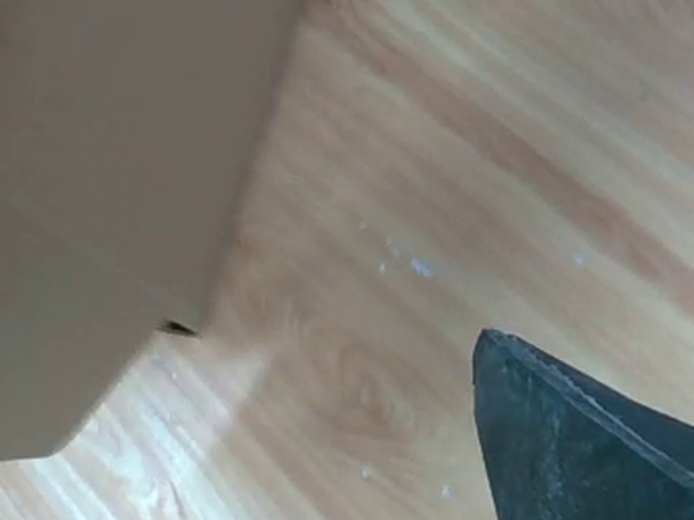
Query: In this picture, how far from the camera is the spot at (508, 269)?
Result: 32.3 centimeters
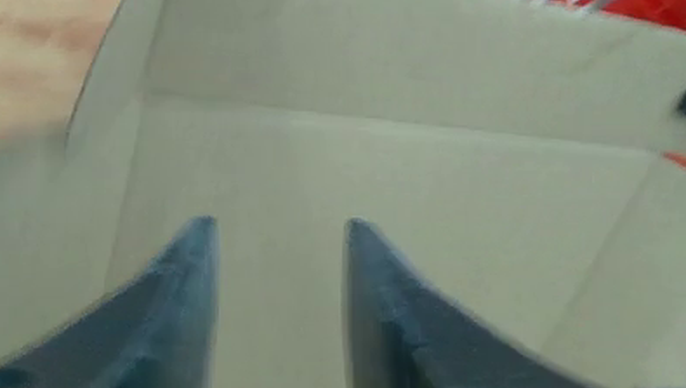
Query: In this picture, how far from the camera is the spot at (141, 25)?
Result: 21.9 centimeters
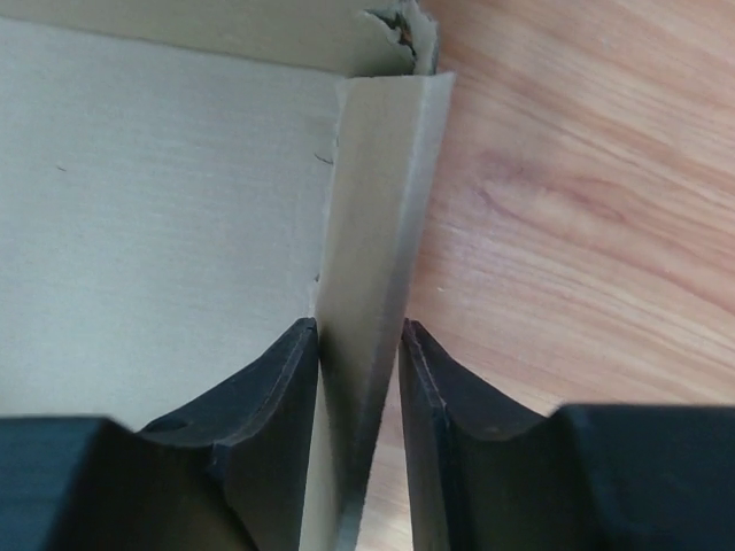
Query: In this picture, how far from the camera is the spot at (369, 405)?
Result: 11.0 centimeters
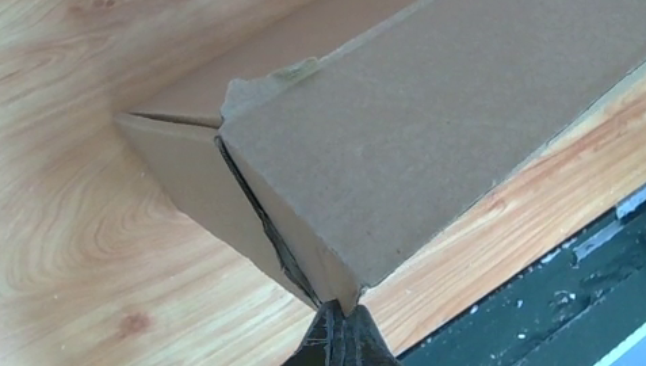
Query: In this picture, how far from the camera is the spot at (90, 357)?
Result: 31.2 centimeters
